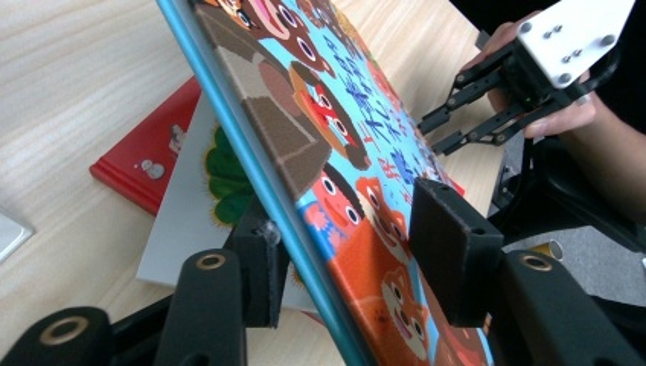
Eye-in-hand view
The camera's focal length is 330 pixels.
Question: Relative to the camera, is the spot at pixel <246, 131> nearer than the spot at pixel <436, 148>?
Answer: Yes.

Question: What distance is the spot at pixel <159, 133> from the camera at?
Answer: Approximately 20.7 centimeters.

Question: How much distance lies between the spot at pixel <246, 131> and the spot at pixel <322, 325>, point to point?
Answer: Approximately 18.1 centimeters.

